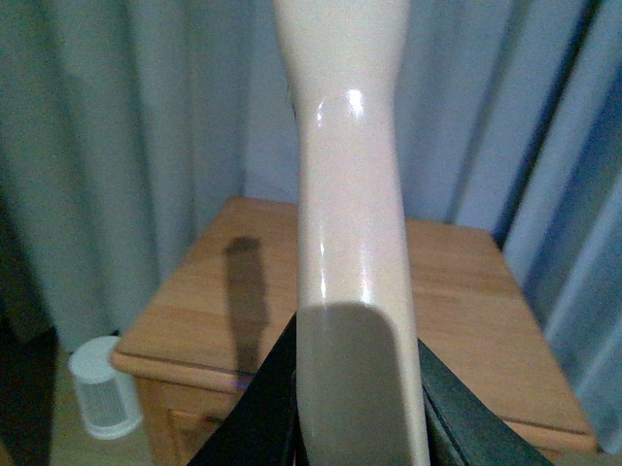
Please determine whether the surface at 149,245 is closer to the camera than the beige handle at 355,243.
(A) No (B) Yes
A
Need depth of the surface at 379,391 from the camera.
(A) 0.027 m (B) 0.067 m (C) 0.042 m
B
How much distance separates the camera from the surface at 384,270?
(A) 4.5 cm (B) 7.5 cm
B
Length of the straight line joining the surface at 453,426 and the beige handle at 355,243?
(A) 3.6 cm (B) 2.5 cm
A
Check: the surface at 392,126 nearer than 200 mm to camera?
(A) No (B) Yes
B
